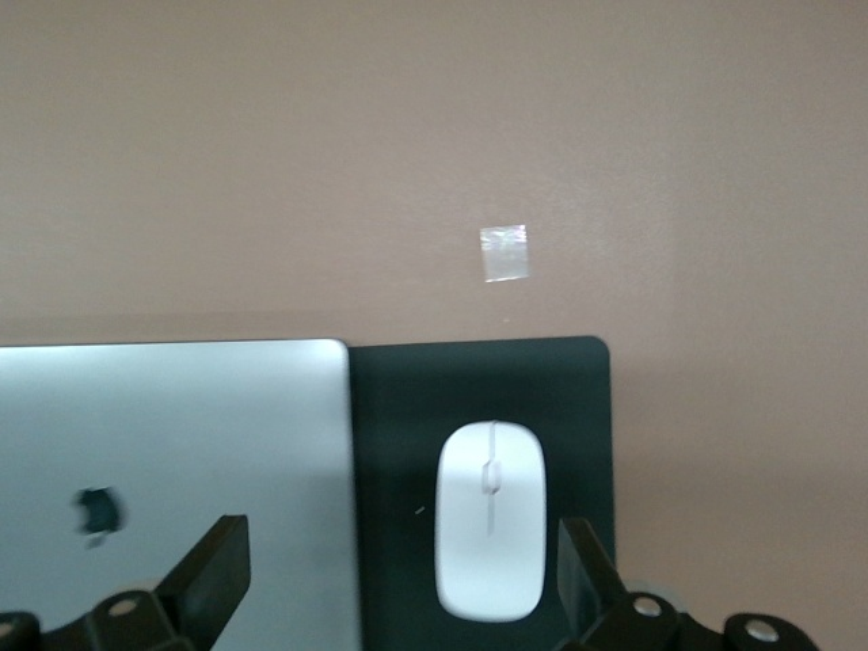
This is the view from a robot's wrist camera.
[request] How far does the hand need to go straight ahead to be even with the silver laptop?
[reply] 13.9 centimeters
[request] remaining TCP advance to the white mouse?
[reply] 12.2 centimeters
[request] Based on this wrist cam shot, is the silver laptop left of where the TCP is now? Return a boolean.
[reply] true
